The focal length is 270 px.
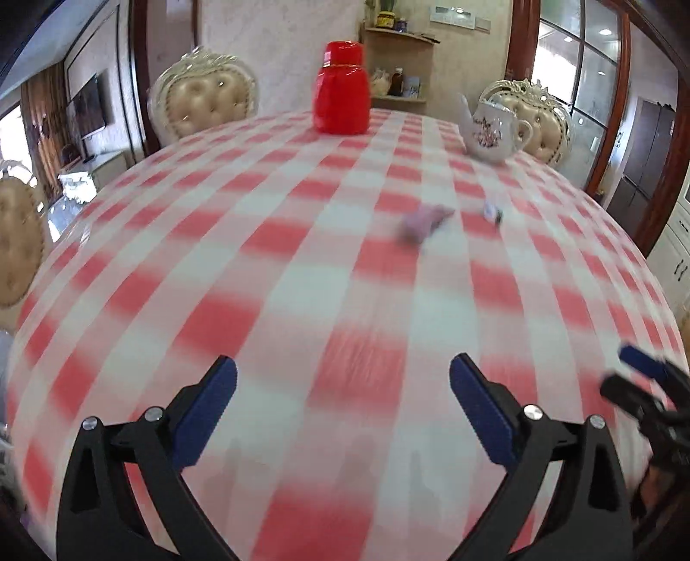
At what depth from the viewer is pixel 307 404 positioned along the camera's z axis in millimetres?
149

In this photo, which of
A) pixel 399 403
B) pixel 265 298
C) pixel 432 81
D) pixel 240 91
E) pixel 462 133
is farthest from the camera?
pixel 432 81

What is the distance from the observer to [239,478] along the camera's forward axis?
112mm

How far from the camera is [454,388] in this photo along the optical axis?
107 millimetres

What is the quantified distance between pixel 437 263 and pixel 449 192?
7.15 inches

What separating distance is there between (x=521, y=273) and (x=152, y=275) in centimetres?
38.6

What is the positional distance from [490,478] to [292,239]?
263mm

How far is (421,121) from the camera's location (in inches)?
30.00

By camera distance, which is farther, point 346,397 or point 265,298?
point 265,298

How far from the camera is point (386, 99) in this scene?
3.593ft

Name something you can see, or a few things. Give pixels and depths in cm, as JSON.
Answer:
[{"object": "red lidded jar", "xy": [342, 88], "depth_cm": 46.7}, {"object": "wooden corner shelf", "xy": [398, 64], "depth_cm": 101.2}, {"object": "purple snack packet", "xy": [425, 222], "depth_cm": 26.7}, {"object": "red-and-white checked tablecloth", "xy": [301, 268], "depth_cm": 23.2}, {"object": "white flowered teapot", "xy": [492, 127], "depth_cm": 44.6}, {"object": "small dark-and-white sweet", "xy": [493, 212], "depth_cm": 33.3}]

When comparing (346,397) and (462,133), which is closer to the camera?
(346,397)

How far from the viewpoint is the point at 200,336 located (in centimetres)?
17.6

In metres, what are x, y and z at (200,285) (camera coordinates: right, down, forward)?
(-0.126, 0.002, 0.211)

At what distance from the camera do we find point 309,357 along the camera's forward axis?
17.2 centimetres

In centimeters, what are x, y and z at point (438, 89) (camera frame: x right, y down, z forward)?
(52.2, -107.2, 111.3)

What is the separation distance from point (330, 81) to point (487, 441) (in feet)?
2.081

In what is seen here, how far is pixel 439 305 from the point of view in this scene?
209 millimetres
